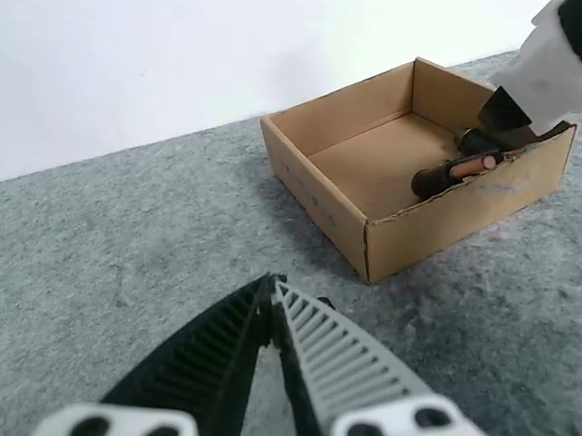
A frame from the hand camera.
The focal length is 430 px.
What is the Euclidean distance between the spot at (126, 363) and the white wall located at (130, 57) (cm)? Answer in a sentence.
Measured point to point, the spot at (126, 363) and the white wall located at (130, 57) are 28 cm apart.
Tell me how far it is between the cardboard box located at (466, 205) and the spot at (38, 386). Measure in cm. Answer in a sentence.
The real-world distance between the cardboard box located at (466, 205) and the spot at (38, 386) is approximately 26 cm.
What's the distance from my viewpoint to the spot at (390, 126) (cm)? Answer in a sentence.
Relative to the camera, the spot at (390, 126) sits at a depth of 38 cm.
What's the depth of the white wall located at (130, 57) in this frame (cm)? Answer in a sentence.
In camera coordinates, the white wall located at (130, 57) has a depth of 40 cm.
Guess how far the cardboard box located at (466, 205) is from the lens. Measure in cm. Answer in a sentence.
The cardboard box located at (466, 205) appears at a camera distance of 25 cm.
